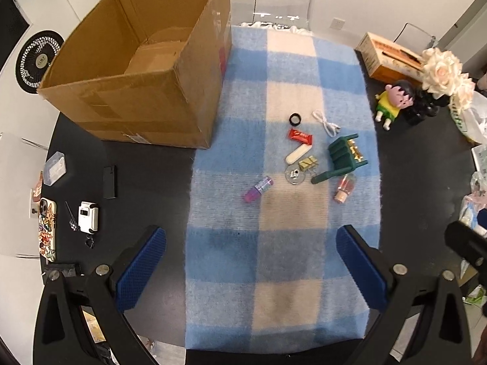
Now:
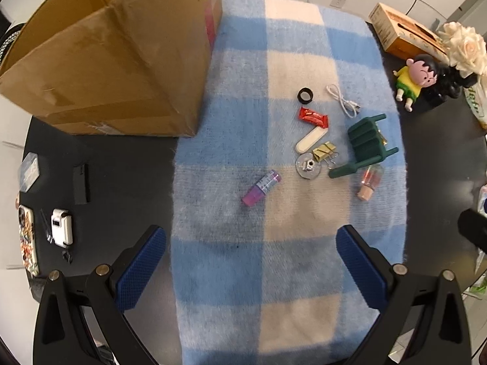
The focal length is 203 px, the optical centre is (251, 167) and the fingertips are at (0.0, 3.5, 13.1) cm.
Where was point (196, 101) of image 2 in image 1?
[211, 122]
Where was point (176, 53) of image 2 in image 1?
[202, 90]
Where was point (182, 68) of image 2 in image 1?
[204, 99]
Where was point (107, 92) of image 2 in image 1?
[152, 114]
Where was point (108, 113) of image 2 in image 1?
[146, 127]
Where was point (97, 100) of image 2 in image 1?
[141, 118]
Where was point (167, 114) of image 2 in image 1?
[192, 132]
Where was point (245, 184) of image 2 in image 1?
[246, 186]
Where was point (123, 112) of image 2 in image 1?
[158, 128]
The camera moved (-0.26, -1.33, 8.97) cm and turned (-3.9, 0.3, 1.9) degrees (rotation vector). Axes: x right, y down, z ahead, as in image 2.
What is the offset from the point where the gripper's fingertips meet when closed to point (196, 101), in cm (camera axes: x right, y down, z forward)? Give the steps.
Same point in image 1: (211, 122)
Lens distortion: too large to triangulate
Depth ≈ 25.4 cm
Right of the camera ≈ -7.4 cm
Down from the camera ≈ -8.8 cm
Offset = (right, down, depth) - fingertips = (-7.4, -8.8, 25.4) - (0.0, 3.5, 13.1) = (-7.4, -12.3, 12.3) cm
Would the fingertips close on that exact spot? no
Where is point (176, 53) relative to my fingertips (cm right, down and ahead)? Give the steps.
Same point in image 1: (202, 90)
Lens distortion: too large to triangulate
Depth ≈ 15.9 cm
Right of the camera ≈ -7.0 cm
Down from the camera ≈ -10.7 cm
Offset = (right, down, depth) - fingertips = (-7.0, -10.7, 15.9) - (0.0, 3.5, 13.1) = (-7.0, -14.2, 2.8) cm
Would the fingertips close on that exact spot? no
